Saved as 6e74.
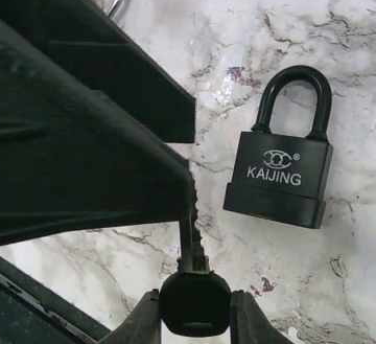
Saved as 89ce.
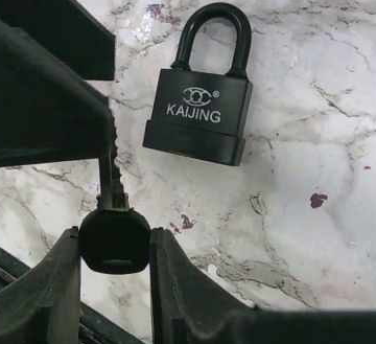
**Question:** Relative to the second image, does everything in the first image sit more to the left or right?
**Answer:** right

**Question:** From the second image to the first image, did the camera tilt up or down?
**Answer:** up

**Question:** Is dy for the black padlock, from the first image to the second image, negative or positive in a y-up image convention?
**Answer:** positive

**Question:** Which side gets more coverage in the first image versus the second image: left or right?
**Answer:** left

